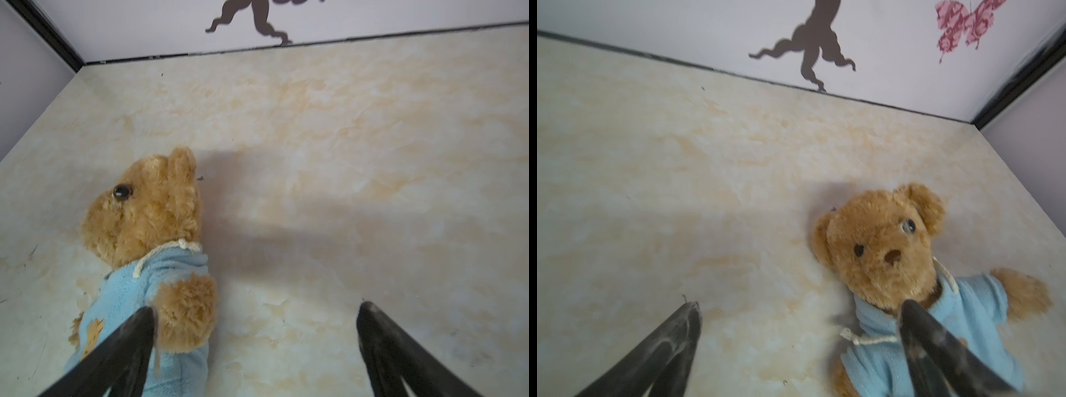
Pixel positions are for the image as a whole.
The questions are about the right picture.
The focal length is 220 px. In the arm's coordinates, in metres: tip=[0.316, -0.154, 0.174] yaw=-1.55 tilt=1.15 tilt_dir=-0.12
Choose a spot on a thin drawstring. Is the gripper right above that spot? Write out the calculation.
Thin drawstring: pixel (872, 340)
Spot straight below the gripper: (747, 350)
Error right in the picture ≈ 0.115 m
Error up in the picture ≈ 0.006 m
Picture right, in the arm's axes = (cos(yaw), sin(yaw)) = (cos(-1.55), sin(-1.55)) = (0.021, -1.000)
Picture up, in the arm's axes = (-sin(yaw), cos(yaw)) = (1.000, 0.021)
Move = error right · picture right + error up · picture up = 0.115 · (0.021, -1.000) + 0.006 · (1.000, 0.021) = (0.008, -0.115) m
Target = tip + move = (0.316, -0.154) + (0.008, -0.115) = (0.324, -0.269) m
Distance to move = √(0.008² + (-0.115)²) = 0.115 m
Lined up (within 0.02 m)? 0.115 ≥ 0.02, so no
